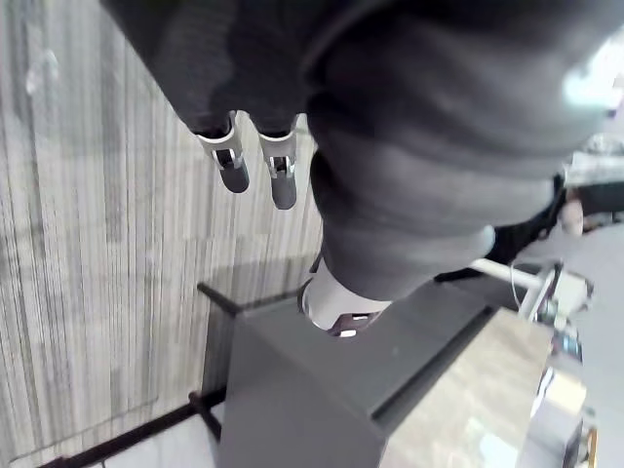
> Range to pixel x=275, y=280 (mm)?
1094mm.
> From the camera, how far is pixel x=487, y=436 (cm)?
The camera is 43.7cm from pixel x=487, y=436.
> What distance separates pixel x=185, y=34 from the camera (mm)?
I'd estimate 58mm.
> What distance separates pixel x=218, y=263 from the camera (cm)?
Looks like 89.3cm.
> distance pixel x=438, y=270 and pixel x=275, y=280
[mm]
About 1047mm, straight-line.
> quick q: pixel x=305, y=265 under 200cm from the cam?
yep
